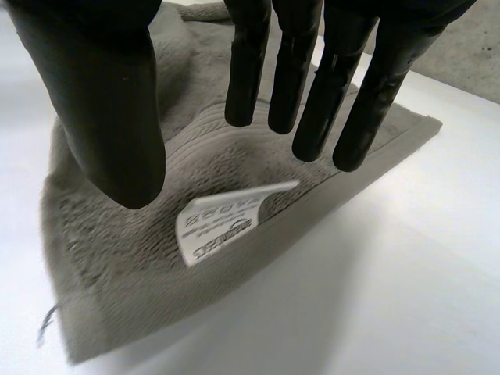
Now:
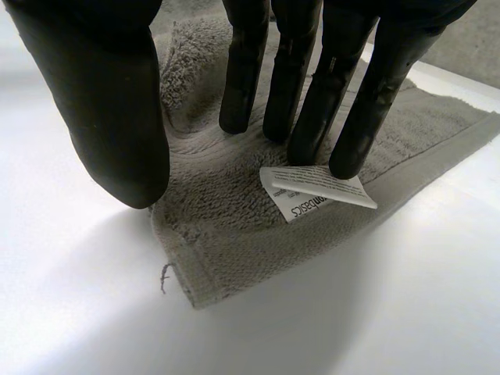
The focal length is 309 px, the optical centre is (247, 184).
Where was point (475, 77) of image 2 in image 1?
[426, 73]
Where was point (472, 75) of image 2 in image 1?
[423, 71]
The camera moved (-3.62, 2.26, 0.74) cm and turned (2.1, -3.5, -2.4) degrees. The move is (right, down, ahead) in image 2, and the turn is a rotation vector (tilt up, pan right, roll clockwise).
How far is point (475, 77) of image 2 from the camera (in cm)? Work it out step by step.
Match in image 1: (426, 73)
Lens distortion: small
Without the rotation = (426, 73) rotated by (-2.1, 3.5, 2.4) degrees = (454, 90)
Disparity in x = 454 - 475 = -21 px
Pixels from centre = 454 - 247 = 207 px
Depth = (focal length × move right - pixels from centre × move ahead) / disparity = (309 × (-3.62) - 207 × 0.74) / (-21) = (-1118.58 - 153.18) / (-21) = -1271.76 / (-21) = 60.6 cm
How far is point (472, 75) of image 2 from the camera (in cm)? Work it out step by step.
Match in image 1: (423, 71)
Lens distortion: small
Without the rotation = (423, 71) rotated by (-2.1, 3.5, 2.4) degrees = (451, 88)
Disparity in x = 451 - 472 = -21 px
Pixels from centre = 451 - 247 = 204 px
Depth = (focal length × move right - pixels from centre × move ahead) / disparity = (309 × (-3.62) - 204 × 0.74) / (-21) = (-1118.58 - 150.96) / (-21) = -1269.54 / (-21) = 60.5 cm
